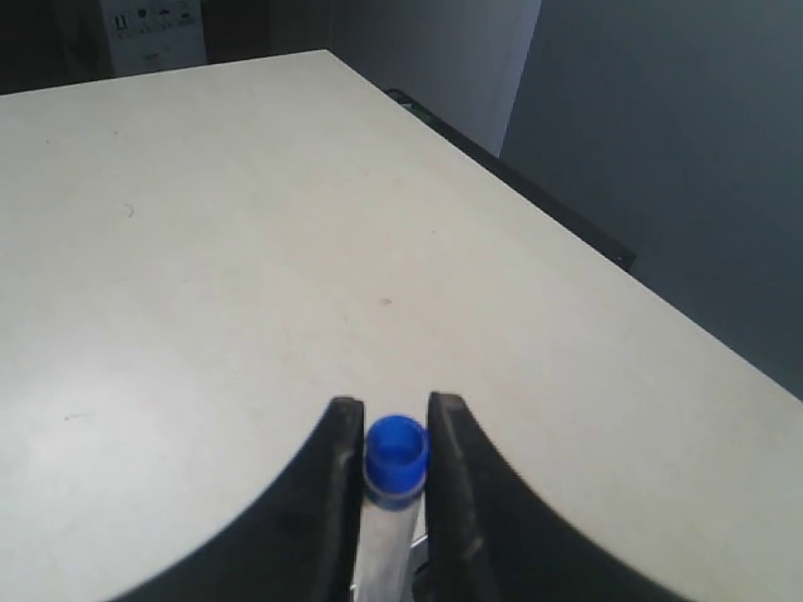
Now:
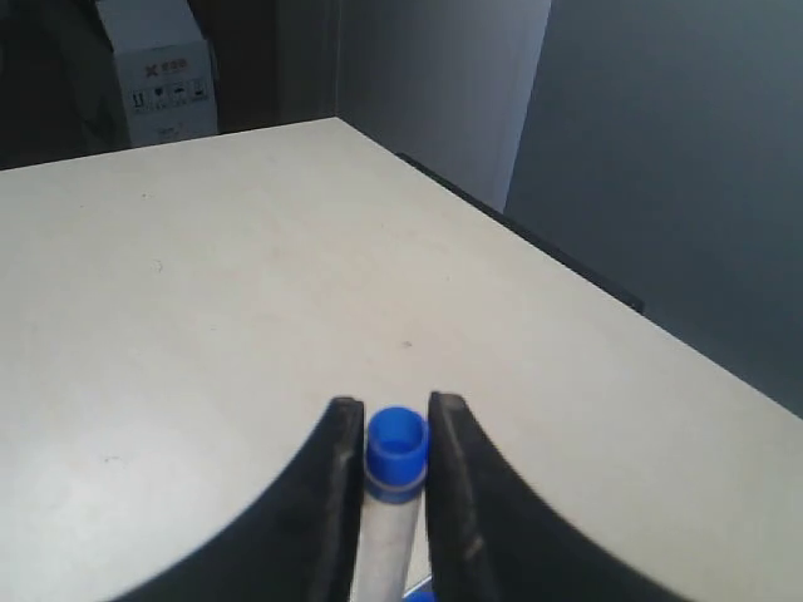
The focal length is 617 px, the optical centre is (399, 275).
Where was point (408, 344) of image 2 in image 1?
[389, 302]
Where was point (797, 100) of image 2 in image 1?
out of view
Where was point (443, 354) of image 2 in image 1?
[425, 313]
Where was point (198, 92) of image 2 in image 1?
[185, 14]
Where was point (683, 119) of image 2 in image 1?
[692, 66]
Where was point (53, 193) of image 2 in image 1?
[19, 127]
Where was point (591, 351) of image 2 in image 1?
[578, 314]
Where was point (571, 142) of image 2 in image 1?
[573, 85]
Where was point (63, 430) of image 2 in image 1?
[23, 386]
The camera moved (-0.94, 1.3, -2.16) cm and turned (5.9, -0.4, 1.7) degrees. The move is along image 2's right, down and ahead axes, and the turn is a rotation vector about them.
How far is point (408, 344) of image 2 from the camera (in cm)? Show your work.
Match in image 1: (389, 302)
Lens distortion: small
Corrected for the turn = (389, 302) rotated by (-5.9, 0.4, -1.7) degrees = (395, 366)
Shift in y = 366 - 344 = 22 px
Pixels from centre = 366 - 275 = 91 px
Depth = (focal length × move down - pixels from centre × move ahead) / shift = (617 × 1.3 - 91 × (-2.16)) / 22 = (802.1 - (-196.56)) / 22 = 998.66 / 22 = 45.4 cm
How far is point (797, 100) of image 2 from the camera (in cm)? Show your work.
Match in image 1: out of view, so can't triangulate
Depth by eye ≈ 65.6 cm
